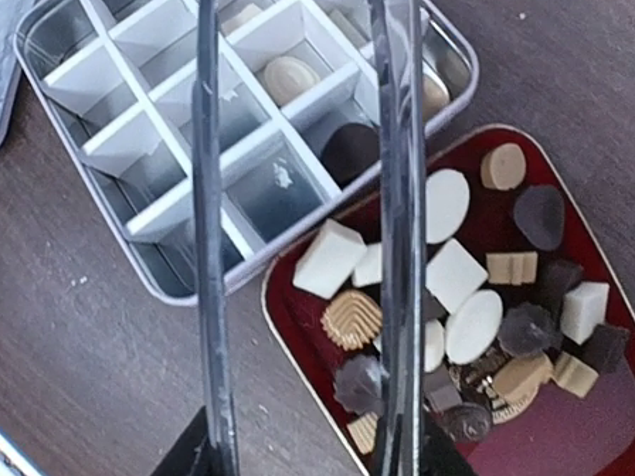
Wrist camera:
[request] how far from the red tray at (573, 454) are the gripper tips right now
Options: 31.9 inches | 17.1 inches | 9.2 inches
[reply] 9.2 inches
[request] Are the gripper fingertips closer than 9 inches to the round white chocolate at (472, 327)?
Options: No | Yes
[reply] Yes
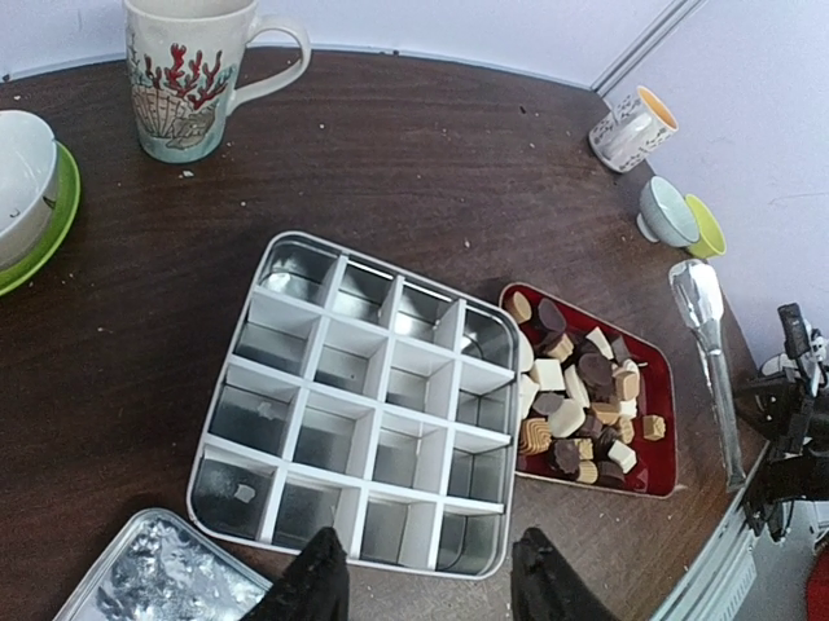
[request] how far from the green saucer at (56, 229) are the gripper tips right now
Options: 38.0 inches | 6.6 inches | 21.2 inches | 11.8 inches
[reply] 11.8 inches
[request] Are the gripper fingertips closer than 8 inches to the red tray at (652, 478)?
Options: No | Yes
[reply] No
